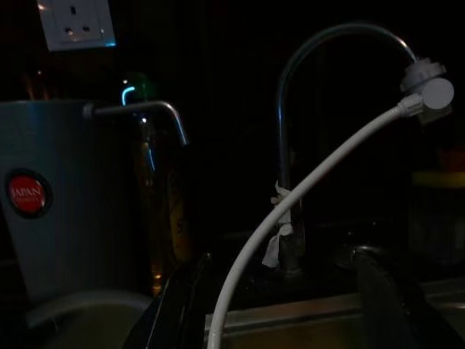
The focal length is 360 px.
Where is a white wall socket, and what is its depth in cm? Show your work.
Position in the image: (74, 24)
Edges: (42, 25), (111, 20)
Span in pixels = √((111 - 42)² + (25 - 20)²) = 69 px
Actual span ≈ 8.2 cm
Distance from the camera = focal length × actual span / span in pixels = 360 × 8.2 / 69 = 42.8 cm
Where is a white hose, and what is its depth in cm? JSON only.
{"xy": [401, 111], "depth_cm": 34.2}
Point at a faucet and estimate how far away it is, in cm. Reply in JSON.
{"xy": [291, 241], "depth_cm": 43.7}
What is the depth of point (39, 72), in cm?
44.8
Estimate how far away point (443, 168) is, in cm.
47.6
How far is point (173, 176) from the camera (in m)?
0.425
